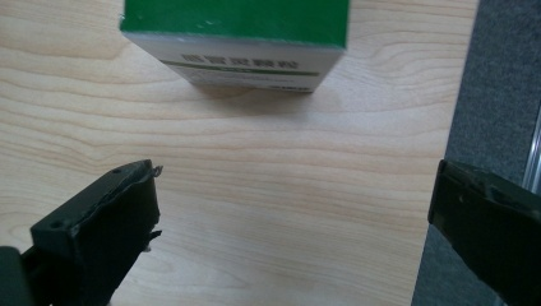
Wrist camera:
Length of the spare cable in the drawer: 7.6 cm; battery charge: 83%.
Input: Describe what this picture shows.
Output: A green and white box with printed writing on its side sits on a light wood-grain surface, with two black gripper fingers at the left and right edges and a dark grey area on the right.
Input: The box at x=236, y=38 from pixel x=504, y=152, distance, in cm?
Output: 97.1 cm
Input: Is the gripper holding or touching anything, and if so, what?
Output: The gripper doesn't appear to be holding or touching anything.
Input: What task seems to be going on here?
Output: Possibly reaching to pick up a box
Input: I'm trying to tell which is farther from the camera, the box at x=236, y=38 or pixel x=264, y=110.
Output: Pixel x=264, y=110
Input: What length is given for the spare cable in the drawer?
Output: The spare cable's length is given as 7.6 cm.
